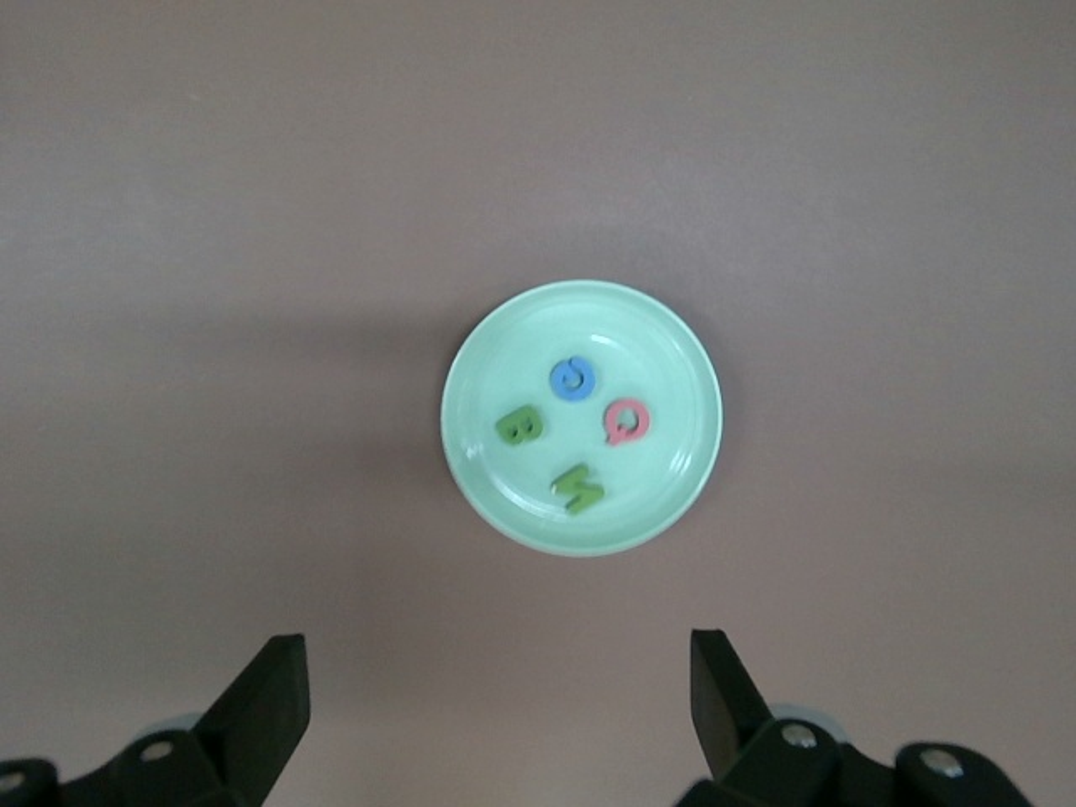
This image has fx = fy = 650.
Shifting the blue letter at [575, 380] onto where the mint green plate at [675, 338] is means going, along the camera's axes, 6.8 cm right, 2.9 cm up and 1.8 cm back.
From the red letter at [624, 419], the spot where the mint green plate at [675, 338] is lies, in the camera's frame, 3.3 cm right, 5.7 cm up and 2.1 cm back.
